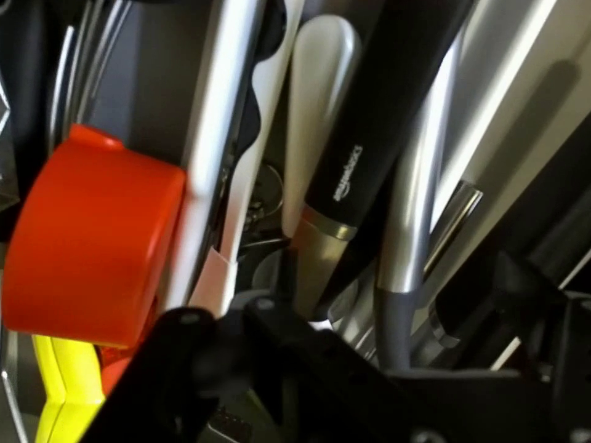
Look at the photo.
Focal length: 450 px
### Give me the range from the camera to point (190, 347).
approximately 10.3cm

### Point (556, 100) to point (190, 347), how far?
approximately 18.5cm

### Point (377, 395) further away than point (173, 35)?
no

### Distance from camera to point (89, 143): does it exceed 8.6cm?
yes

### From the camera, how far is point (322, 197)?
approximately 18.0cm

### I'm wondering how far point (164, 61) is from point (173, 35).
approximately 1.2cm

